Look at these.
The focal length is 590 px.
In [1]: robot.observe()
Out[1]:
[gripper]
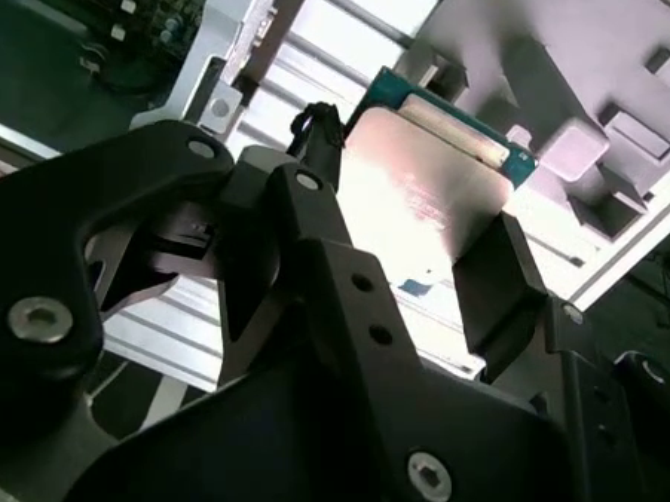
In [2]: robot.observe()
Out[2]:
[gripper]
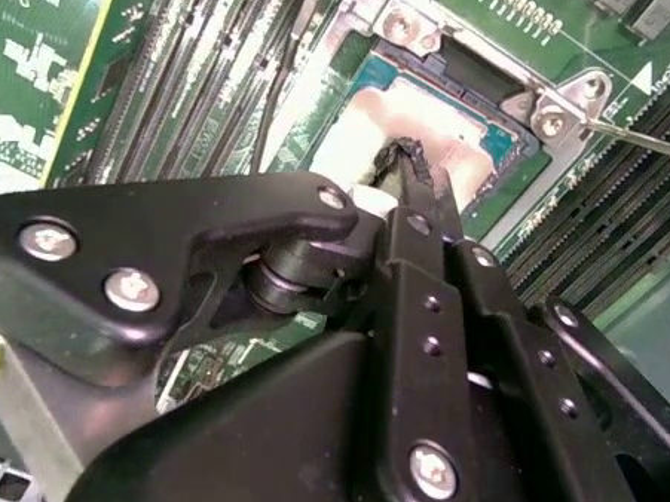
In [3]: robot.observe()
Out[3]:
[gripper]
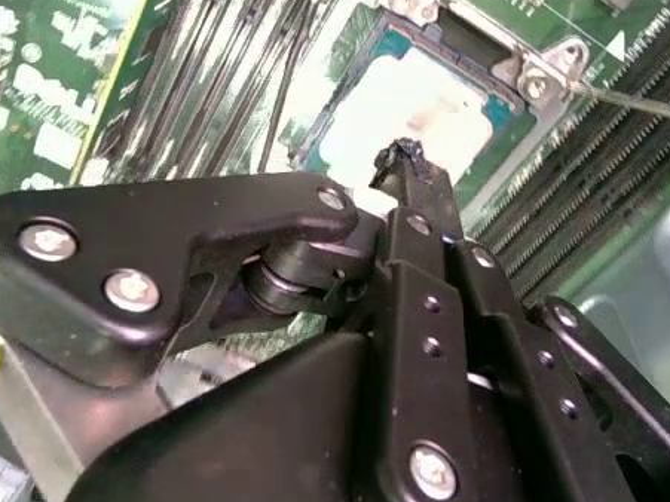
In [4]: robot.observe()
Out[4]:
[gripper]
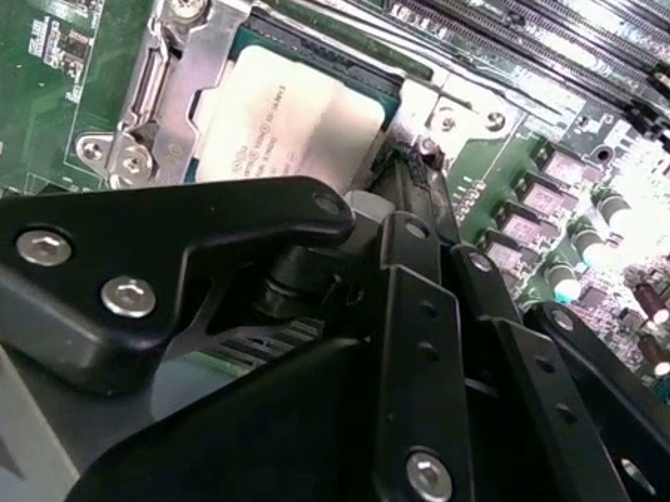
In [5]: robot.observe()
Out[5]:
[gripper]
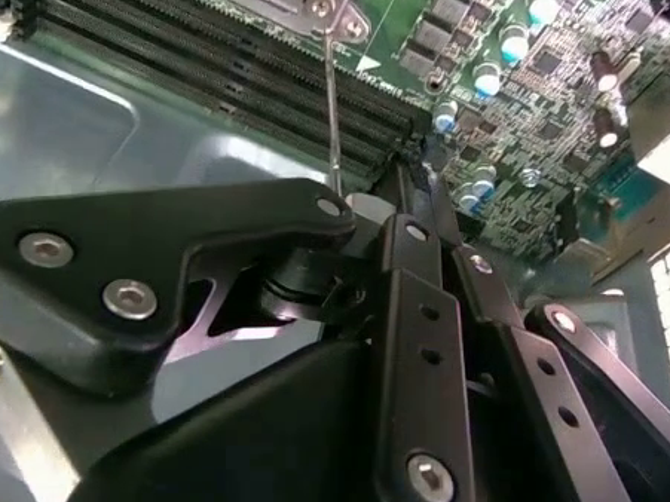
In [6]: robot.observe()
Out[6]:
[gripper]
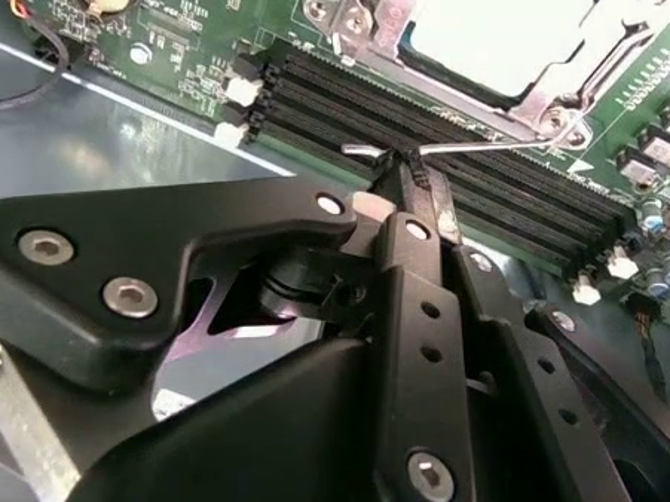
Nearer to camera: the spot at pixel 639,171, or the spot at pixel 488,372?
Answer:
the spot at pixel 488,372
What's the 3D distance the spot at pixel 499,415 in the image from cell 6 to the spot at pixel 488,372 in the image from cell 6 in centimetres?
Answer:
1.1 centimetres
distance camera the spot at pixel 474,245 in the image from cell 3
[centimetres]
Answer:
13.3 centimetres
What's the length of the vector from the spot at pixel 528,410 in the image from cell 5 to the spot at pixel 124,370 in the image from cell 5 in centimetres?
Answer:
5.6 centimetres
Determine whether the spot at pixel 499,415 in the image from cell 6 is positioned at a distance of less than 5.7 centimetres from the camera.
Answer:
no
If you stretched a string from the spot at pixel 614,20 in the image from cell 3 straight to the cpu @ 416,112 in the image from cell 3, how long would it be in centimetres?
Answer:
6.3 centimetres
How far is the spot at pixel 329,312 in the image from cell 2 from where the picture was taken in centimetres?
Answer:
11.9 centimetres
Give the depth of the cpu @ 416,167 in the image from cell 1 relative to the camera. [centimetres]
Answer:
14.1 centimetres
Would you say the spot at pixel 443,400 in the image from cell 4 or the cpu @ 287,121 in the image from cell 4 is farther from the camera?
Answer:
the cpu @ 287,121 in the image from cell 4
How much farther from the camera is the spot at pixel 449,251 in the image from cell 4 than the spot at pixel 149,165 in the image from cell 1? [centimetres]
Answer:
3.1 centimetres
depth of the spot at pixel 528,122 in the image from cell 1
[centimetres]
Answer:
31.9 centimetres
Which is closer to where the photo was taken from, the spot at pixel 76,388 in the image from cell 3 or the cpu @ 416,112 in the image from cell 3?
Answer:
the spot at pixel 76,388 in the image from cell 3
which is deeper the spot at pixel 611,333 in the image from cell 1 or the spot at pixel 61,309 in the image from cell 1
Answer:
the spot at pixel 611,333 in the image from cell 1
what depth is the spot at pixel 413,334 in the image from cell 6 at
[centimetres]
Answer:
8.7 centimetres
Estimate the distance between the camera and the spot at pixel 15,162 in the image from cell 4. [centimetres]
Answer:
17.0 centimetres
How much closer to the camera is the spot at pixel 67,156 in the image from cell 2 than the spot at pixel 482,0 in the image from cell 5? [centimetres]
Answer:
2.4 centimetres
